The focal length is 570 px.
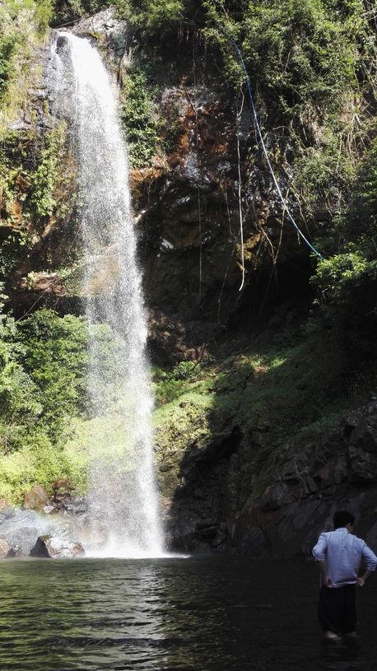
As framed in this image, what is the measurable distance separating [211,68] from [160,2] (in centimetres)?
285

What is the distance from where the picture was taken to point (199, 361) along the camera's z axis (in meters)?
20.9

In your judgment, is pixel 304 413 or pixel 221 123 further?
pixel 221 123

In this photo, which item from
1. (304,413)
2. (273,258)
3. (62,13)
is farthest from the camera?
(62,13)

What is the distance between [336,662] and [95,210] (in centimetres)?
1728

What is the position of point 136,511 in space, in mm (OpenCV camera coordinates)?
(-1438, 4840, 15617)

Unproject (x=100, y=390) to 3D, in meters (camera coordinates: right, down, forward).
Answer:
(-3.04, 1.90, 19.55)

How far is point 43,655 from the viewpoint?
14.2ft

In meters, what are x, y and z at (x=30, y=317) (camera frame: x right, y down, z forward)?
(-5.63, -0.64, 20.14)

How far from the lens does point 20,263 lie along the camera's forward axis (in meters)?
19.5

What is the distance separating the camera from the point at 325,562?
16.9 feet

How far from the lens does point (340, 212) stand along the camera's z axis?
15849 mm

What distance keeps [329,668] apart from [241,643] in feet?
2.91

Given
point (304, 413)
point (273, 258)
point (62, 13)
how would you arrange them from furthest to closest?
point (62, 13)
point (273, 258)
point (304, 413)

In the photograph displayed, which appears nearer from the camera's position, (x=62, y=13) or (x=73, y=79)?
(x=73, y=79)

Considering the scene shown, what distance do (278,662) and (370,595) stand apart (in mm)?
3145

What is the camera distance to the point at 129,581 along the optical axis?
26.4 feet

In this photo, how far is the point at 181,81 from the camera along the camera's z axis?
65.2 ft

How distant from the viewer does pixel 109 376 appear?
64.8ft

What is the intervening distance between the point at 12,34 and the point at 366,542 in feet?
61.7

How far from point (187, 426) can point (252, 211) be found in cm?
737

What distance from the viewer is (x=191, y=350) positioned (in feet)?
69.5

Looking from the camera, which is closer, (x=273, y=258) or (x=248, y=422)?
(x=248, y=422)
